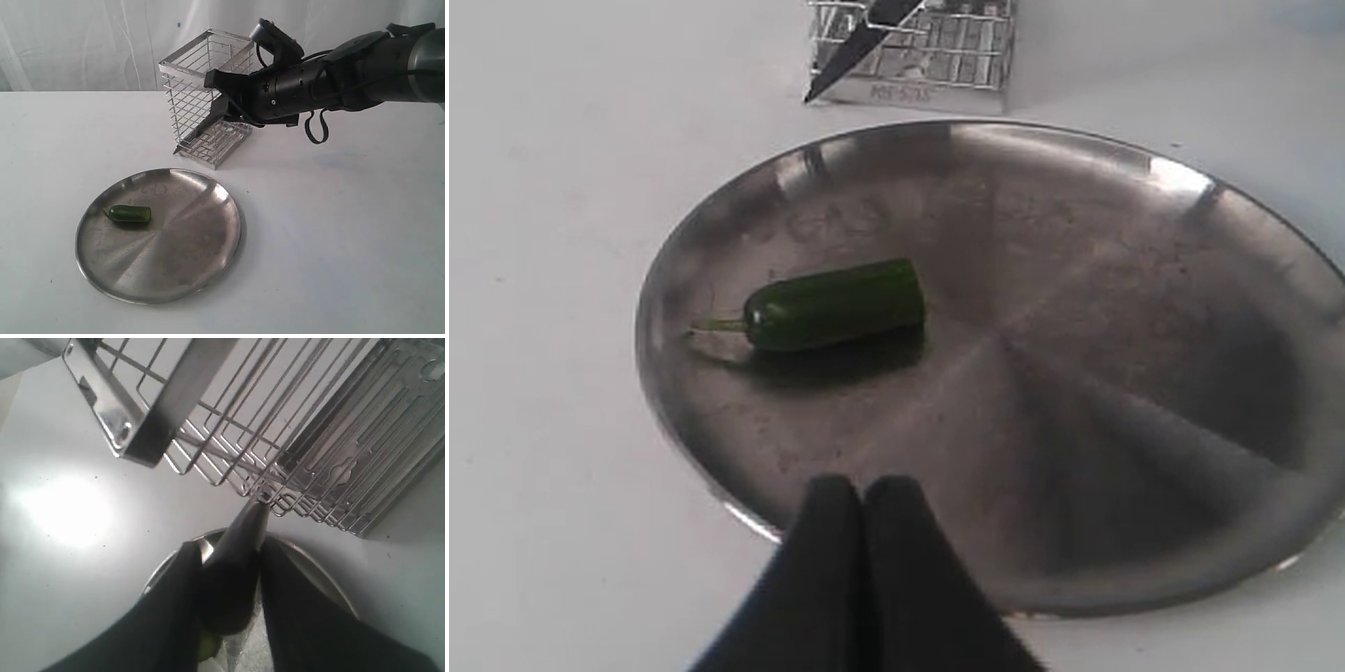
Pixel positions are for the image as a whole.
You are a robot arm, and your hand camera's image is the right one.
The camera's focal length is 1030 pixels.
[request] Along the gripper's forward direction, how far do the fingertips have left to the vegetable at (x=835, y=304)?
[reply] about 230 millimeters
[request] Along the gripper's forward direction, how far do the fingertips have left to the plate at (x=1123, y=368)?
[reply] about 226 millimeters
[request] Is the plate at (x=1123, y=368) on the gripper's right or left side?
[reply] right
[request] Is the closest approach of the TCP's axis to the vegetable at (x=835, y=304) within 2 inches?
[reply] nope
